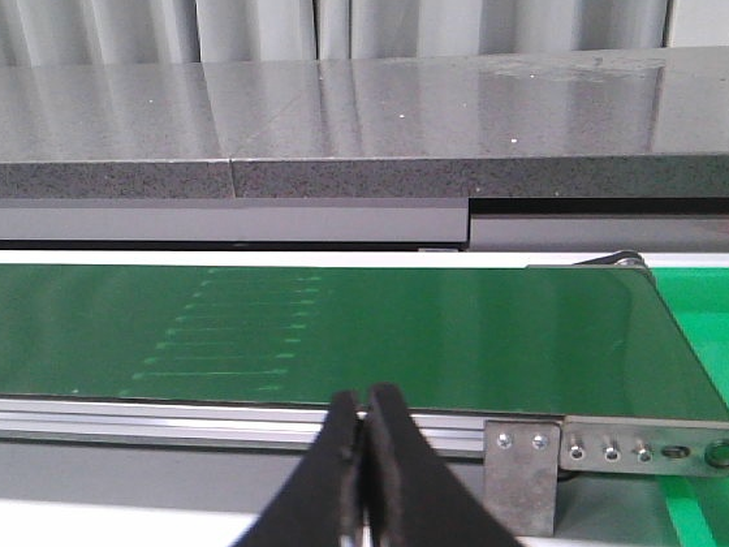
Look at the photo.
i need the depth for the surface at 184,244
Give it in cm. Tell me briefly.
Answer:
Depth: 65.5 cm.
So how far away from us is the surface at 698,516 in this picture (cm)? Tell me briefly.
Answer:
It's 28.9 cm away.
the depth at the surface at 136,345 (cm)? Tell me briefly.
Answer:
Maybe 36.2 cm.
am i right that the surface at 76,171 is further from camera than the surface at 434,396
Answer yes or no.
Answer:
Yes.
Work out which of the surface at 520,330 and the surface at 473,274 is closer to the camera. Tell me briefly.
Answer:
The surface at 520,330 is closer.
